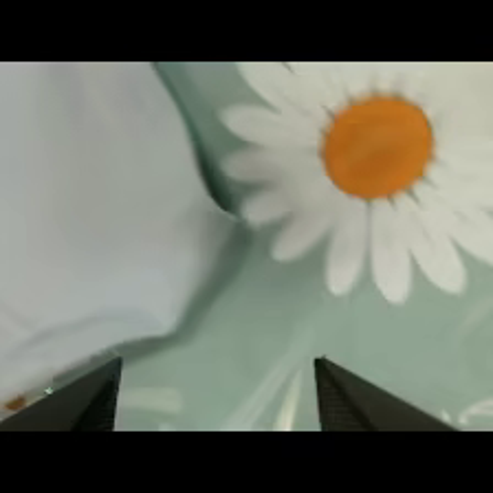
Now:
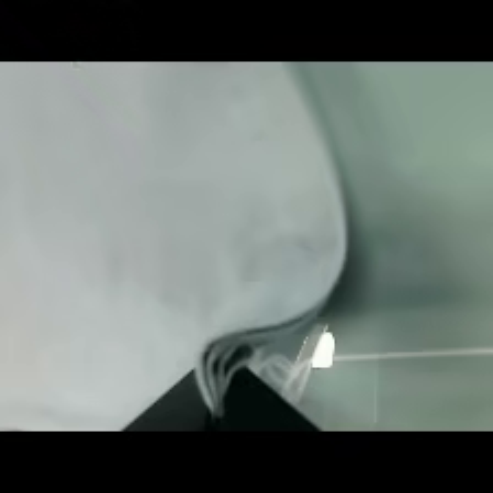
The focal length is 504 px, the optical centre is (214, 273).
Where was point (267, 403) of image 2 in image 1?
on the gripper
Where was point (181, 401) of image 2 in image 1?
on the gripper
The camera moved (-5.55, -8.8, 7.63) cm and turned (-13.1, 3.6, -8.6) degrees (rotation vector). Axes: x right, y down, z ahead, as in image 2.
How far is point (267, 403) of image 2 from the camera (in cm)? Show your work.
In image 1: it moves with the camera, so can't triangulate
Depth by eye ≈ 14.7 cm
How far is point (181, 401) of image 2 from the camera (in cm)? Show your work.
In image 1: it moves with the camera, so can't triangulate
Depth by eye ≈ 15.0 cm
